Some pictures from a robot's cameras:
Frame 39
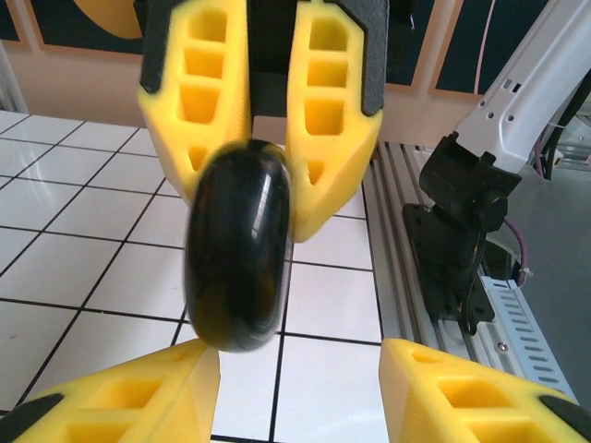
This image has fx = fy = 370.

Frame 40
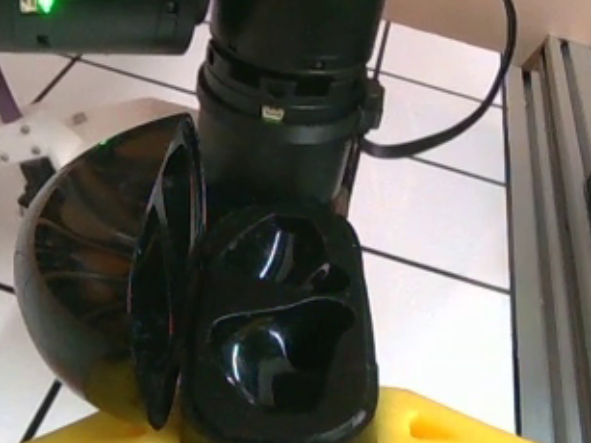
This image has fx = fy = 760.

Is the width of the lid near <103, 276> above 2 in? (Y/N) N
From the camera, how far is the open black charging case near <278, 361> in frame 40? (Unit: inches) 3.2 in
